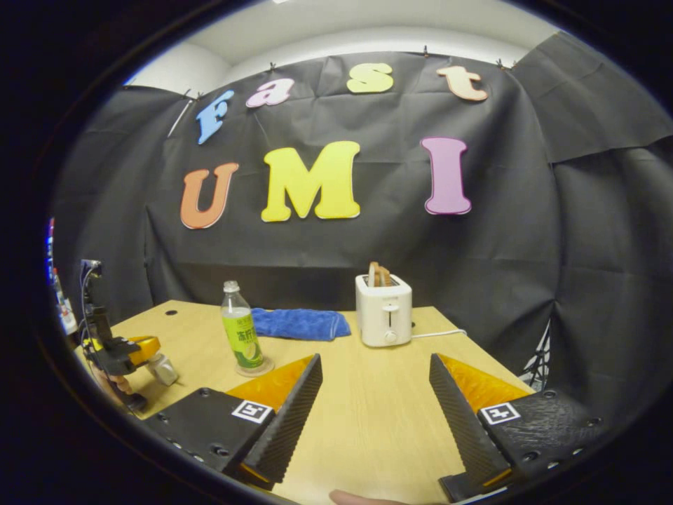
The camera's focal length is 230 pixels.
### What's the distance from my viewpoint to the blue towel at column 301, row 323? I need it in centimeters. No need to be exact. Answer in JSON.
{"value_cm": 69}

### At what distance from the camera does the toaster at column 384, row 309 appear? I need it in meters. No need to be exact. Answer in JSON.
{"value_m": 0.52}

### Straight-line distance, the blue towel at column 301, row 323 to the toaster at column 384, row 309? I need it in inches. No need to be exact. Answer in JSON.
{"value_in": 12}

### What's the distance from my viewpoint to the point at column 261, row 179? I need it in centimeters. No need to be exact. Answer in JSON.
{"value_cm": 87}

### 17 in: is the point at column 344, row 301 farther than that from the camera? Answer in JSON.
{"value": true}

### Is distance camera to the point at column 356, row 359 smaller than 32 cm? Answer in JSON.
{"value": false}

